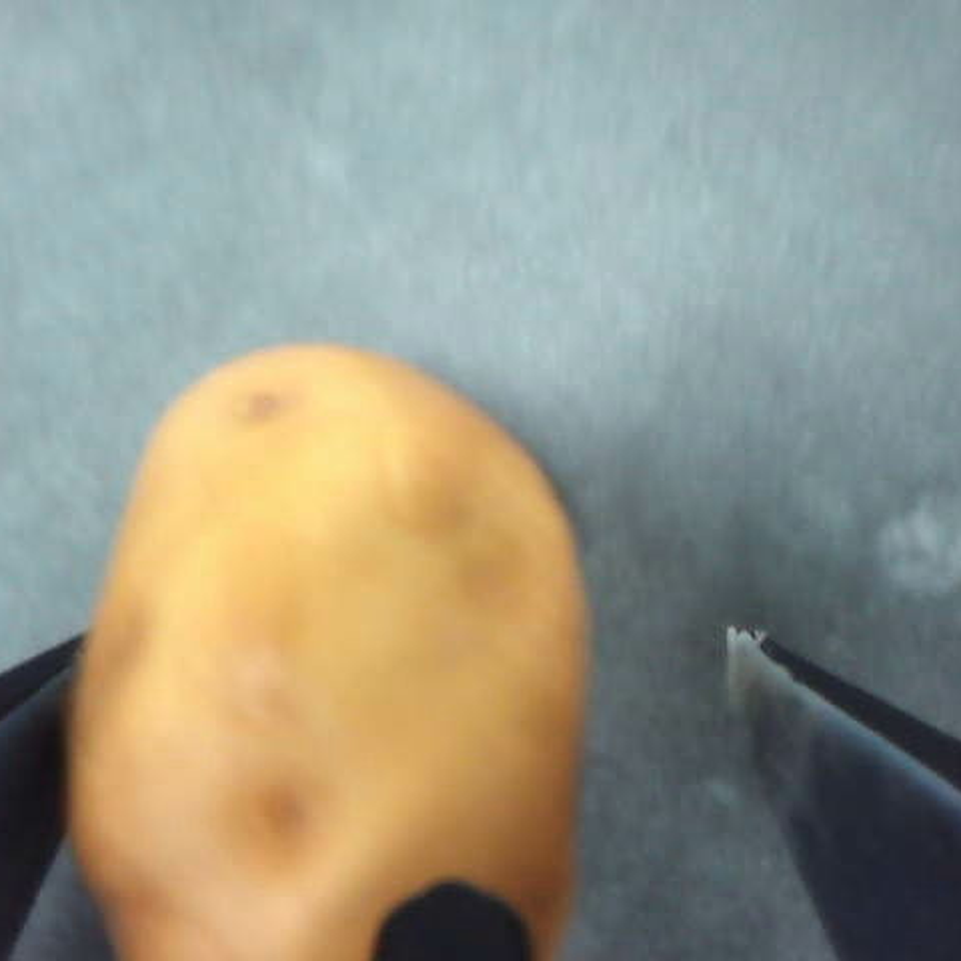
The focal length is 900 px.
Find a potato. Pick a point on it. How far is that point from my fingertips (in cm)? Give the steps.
Where the fingertips would meet: at (439, 651), depth ≈ 13.4 cm
Potato: at (327, 641), depth ≈ 8.9 cm
Forward = object depth - fingertip depth = 8.9 - 13.4 = -4.5 cm
Right of the fingertips ≈ -1.1 cm
Down from the fingertips ≈ -1.0 cm
Distance = √(forward² + right² + down²) = √((-4.5)² + (-1.1)² + (-1.0)²) = 4.7 cm
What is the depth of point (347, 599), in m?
0.092
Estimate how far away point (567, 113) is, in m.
0.195
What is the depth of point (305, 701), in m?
0.085
